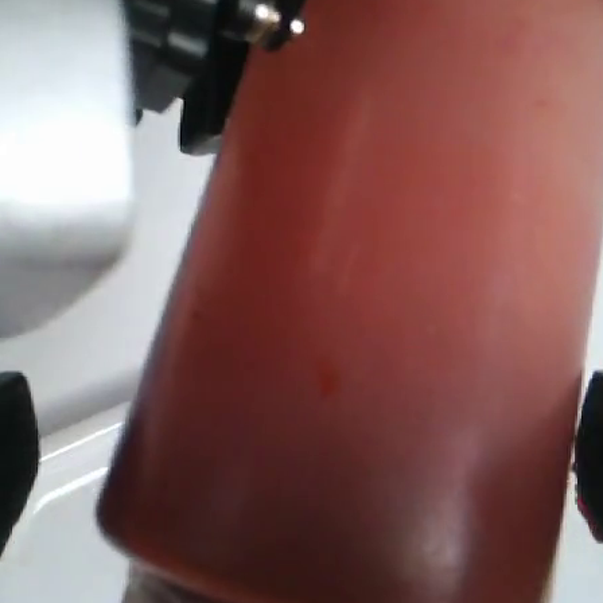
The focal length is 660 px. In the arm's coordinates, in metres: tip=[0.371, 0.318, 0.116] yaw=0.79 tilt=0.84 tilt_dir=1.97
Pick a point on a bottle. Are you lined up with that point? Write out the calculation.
Bottle: pixel (377, 308)
Spot straight below the gripper: (305, 452)
Gap right in the picture ≈ -0.008 m, after correcting for the viewing angle (in raw pixels, the point is right of the landing spot)
Gap up in the picture ≈ 0.013 m
Picture right, in the arm's axes = (cos(yaw), sin(yaw)) = (cos(0.79), sin(0.79)) = (0.704, 0.710)
Picture up, in the arm's axes = (-sin(yaw), cos(yaw)) = (-0.710, 0.704)
Move = gap right * picture right + gap up * picture up = -0.008 * (0.704, 0.710) + 0.013 * (-0.710, 0.704) = (-0.015, 0.003) m
Target = tip + move = (0.371, 0.318) + (-0.015, 0.003) = (0.356, 0.321) m
Distance to move = sqrt((-0.015)^2 + 0.003^2) = 0.015 m
Lined up (within 0.02 m)? 0.015 < 0.02, so yes
